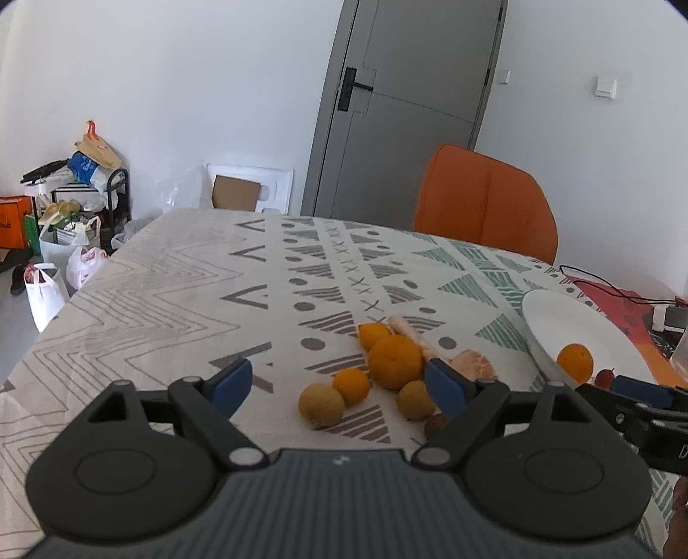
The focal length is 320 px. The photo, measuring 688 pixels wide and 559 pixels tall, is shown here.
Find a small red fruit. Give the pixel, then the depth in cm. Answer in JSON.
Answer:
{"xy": [604, 377], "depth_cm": 24.0}

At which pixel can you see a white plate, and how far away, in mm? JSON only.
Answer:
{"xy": [559, 318], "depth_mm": 326}

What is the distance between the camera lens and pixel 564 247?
0.98m

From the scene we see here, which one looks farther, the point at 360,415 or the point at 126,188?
the point at 126,188

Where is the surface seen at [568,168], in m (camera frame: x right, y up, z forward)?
(0.875, 0.457, 0.937)

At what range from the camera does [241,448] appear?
6.1cm

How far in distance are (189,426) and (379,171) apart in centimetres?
167.9

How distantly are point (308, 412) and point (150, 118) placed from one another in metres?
1.73

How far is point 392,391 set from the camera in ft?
0.72

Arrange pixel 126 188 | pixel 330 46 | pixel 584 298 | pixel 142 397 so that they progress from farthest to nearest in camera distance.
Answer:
pixel 126 188 > pixel 330 46 > pixel 584 298 > pixel 142 397

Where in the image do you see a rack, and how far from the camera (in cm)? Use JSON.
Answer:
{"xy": [73, 207], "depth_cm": 122.4}

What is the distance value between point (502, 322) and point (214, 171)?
1546mm

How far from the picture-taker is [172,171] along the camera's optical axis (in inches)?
56.42

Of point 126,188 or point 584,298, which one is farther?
point 126,188

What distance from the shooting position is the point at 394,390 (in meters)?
0.22

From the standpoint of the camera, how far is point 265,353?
220mm

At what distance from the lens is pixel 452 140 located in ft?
5.10

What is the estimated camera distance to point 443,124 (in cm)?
150.0

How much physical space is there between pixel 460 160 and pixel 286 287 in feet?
2.08

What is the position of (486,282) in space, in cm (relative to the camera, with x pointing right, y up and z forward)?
(19.5, 0.7, 40.1)
